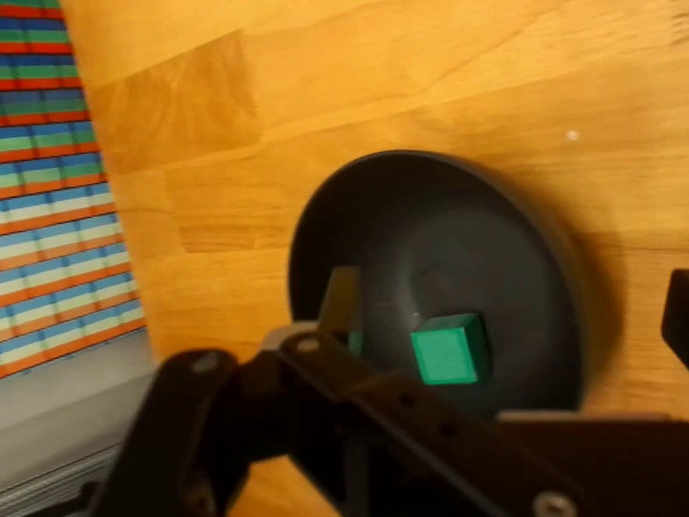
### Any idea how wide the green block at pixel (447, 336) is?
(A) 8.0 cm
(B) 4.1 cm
B

